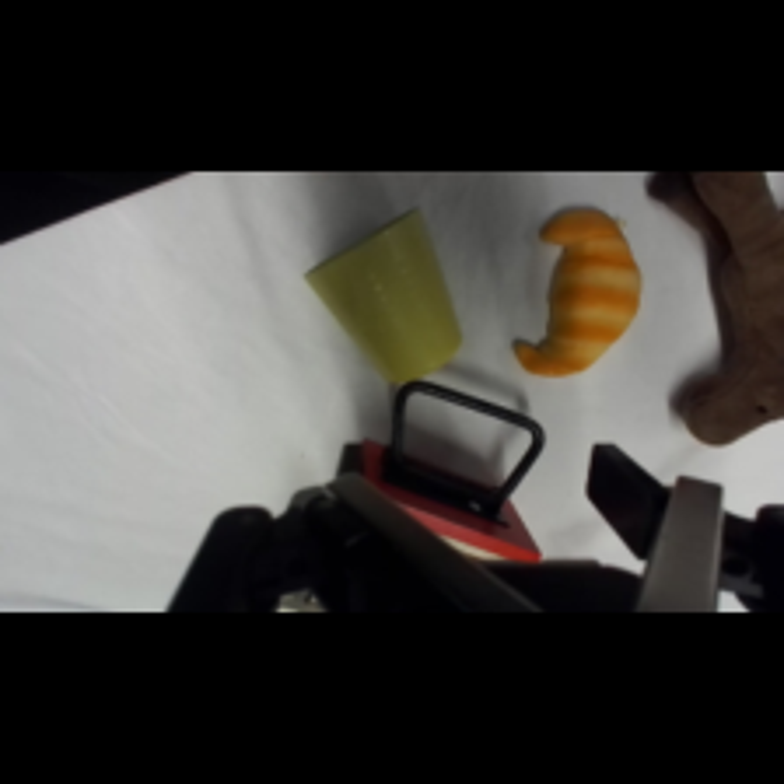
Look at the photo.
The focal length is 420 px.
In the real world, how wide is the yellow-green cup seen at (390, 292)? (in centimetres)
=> Approx. 6 centimetres
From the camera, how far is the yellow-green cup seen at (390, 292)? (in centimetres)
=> Approx. 23 centimetres
